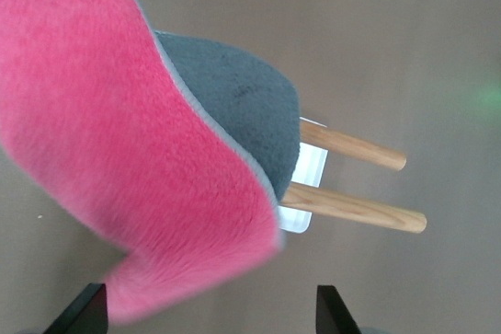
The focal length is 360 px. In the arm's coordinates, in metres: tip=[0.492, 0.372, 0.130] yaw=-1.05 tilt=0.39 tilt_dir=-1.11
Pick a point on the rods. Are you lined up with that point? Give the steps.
Rods: pixel (355, 207)
Spot straight below the gripper: (204, 279)
Error right in the picture: about 0.089 m
Error up in the picture: about 0.027 m
Picture right, in the arm's axes = (cos(yaw), sin(yaw)) = (cos(-1.05), sin(-1.05)) = (0.498, -0.867)
Picture up, in the arm's axes = (-sin(yaw), cos(yaw)) = (0.867, 0.498)
Move = error right * picture right + error up * picture up = 0.089 * (0.498, -0.867) + 0.027 * (0.867, 0.498) = (0.068, -0.064) m
New position = tip + move = (0.492, 0.372) + (0.068, -0.064) = (0.560, 0.308) m
Distance to move = sqrt(0.068^2 + (-0.064)^2) = 0.093 m
Lined up (within 0.02 m)? 0.093 >= 0.02, so no
